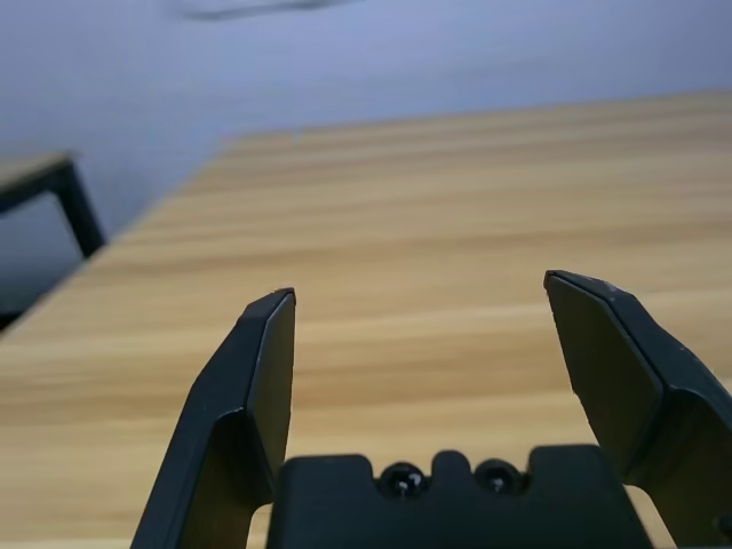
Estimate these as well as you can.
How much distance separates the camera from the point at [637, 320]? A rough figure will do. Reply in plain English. Close to 0.09 m.
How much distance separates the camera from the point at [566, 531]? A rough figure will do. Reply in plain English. Close to 0.05 m.
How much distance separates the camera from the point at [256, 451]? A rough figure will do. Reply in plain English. Close to 0.08 m.
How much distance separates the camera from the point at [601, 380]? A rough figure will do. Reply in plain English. Close to 0.10 m.
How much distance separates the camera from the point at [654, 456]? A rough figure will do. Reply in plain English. Close to 0.08 m.
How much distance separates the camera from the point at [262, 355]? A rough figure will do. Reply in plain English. Close to 0.09 m.
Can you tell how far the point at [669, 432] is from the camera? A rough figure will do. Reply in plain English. Looks like 0.08 m.
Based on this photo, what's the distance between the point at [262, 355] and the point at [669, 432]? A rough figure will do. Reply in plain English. It comes to 0.08 m.
